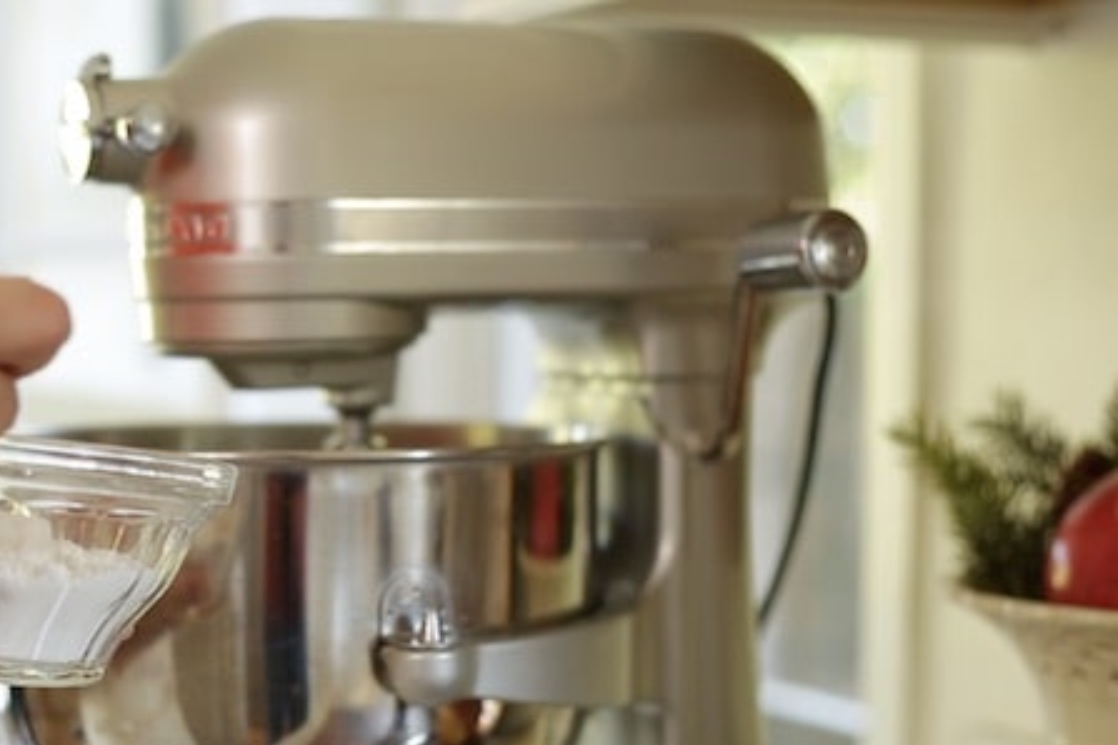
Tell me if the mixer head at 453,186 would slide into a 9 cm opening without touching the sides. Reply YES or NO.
NO
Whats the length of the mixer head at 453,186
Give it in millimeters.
Approximately 276 mm
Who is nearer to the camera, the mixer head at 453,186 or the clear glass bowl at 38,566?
The clear glass bowl
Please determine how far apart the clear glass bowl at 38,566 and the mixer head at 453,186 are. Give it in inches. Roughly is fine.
Approximately 12 in
